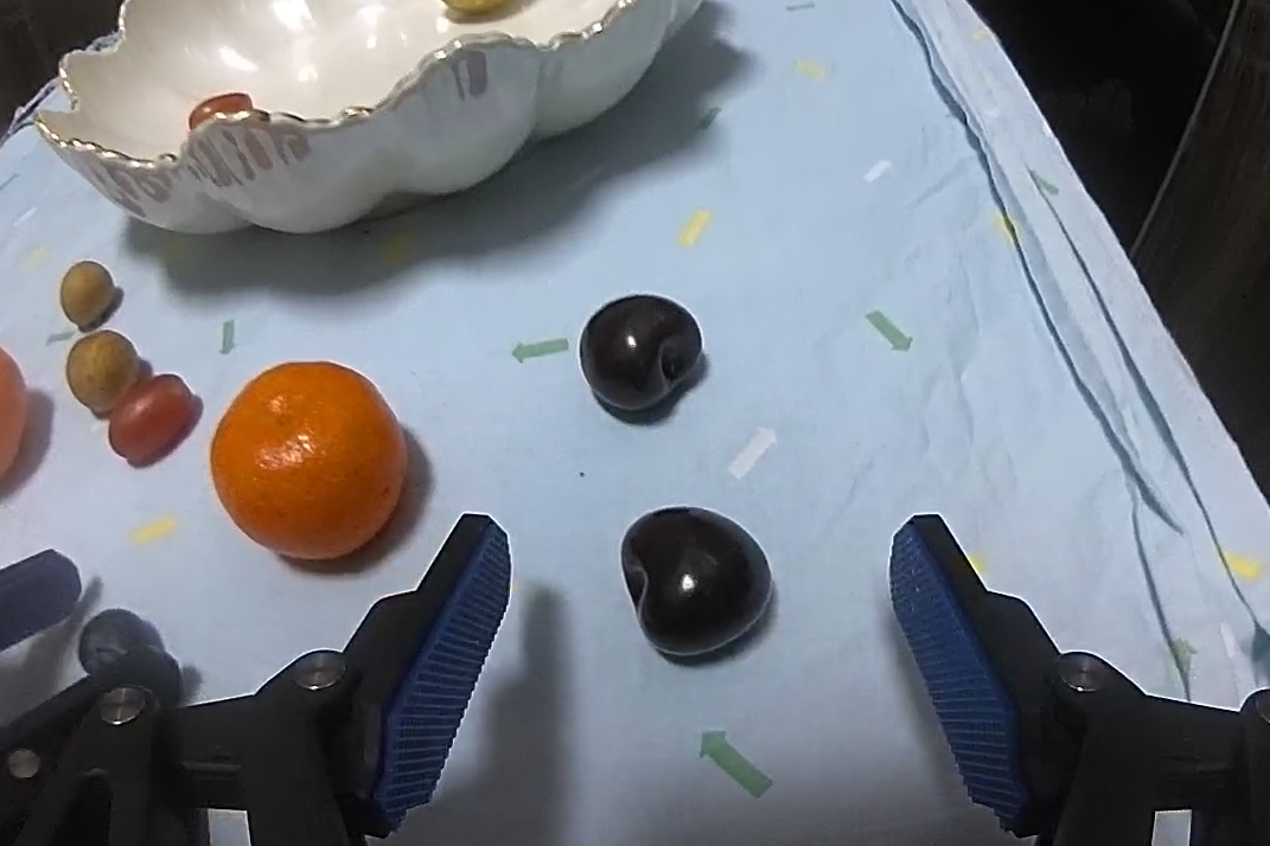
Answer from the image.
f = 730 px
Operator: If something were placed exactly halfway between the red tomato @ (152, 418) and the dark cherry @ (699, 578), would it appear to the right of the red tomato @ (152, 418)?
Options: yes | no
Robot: yes
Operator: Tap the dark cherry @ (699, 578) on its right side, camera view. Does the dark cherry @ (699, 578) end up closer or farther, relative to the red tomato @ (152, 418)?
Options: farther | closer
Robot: closer
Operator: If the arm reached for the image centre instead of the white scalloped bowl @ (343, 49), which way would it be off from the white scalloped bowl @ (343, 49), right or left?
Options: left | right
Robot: right
